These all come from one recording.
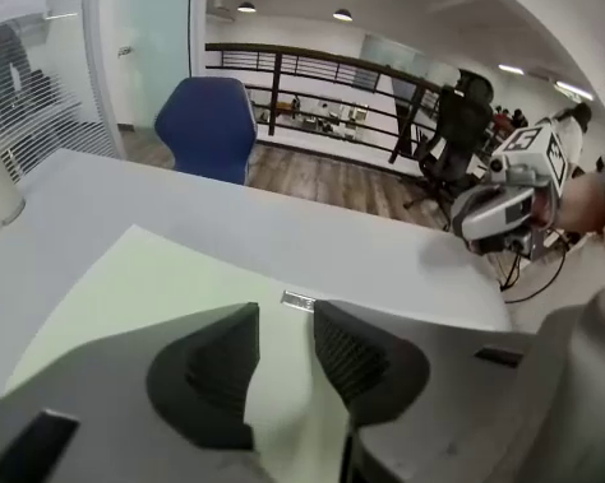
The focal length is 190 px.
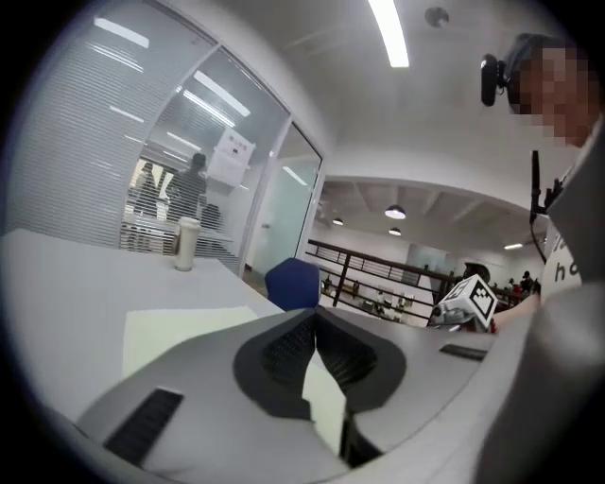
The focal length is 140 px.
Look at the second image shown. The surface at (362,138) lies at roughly 203 cm from the camera.
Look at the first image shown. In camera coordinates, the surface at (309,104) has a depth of 196 cm.
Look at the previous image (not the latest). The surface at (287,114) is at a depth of 202 cm.
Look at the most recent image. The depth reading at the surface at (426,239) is 413 cm.
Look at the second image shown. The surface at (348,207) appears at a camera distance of 583 cm.
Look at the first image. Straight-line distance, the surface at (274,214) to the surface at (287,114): 233 cm.
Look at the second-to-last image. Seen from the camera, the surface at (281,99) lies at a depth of 190 cm.
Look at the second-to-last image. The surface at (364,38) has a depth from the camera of 275 cm.
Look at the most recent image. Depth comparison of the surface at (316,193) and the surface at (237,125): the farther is the surface at (316,193).
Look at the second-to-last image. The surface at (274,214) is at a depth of 25 cm.
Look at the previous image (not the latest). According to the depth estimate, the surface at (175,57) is 87 cm from the camera.
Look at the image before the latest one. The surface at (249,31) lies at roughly 297 cm from the camera.
